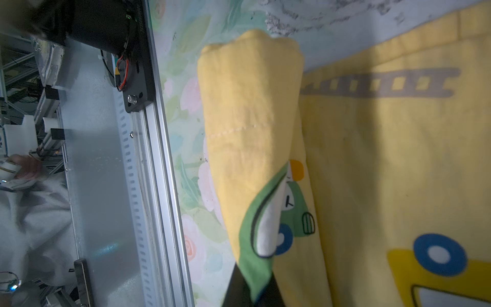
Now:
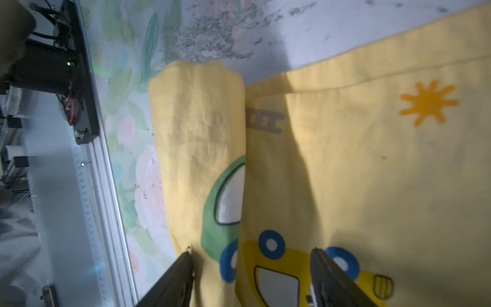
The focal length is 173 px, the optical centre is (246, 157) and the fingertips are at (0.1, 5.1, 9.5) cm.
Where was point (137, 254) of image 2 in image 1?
[195, 239]
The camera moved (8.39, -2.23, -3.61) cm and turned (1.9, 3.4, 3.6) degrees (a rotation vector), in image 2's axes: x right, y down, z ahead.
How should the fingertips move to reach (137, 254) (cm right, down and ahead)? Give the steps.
Match in image 1: (195, 239)
Lens distortion: small
Corrected for the turn = (195, 239) rotated by (-1.9, -3.4, -3.6) degrees = (188, 251)
Shift in x = 188 - 137 = 51 px
Pixels from centre = 188 - 246 = -58 px
Depth = (focal length * move right - pixels from centre * move ahead) / shift = (173 * 8.39 - (-58) * (-3.61)) / 51 = (1451.47 - 209.38) / 51 = 1242.09 / 51 = 24.4 cm
Right of the camera ~ -15.6 cm
Down from the camera ~ 12.9 cm
Offset = (right, down, depth) - fingertips = (-15.6, 12.9, 24.4) - (0.1, 5.1, 9.5) = (-15.7, 7.8, 14.9) cm
Would closing now pinch that exact spot? no
